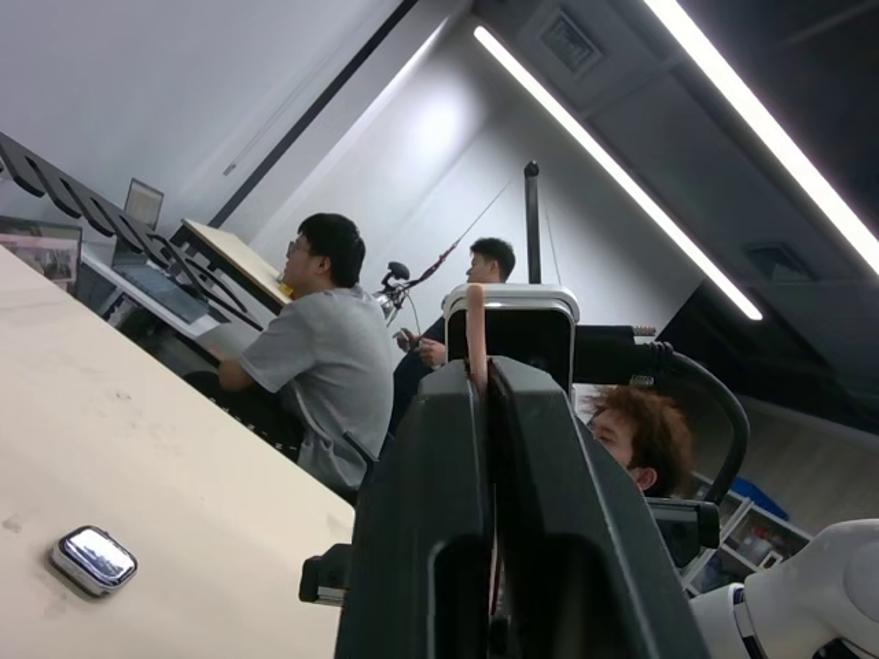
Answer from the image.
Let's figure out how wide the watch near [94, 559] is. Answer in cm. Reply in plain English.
About 3.8 cm.
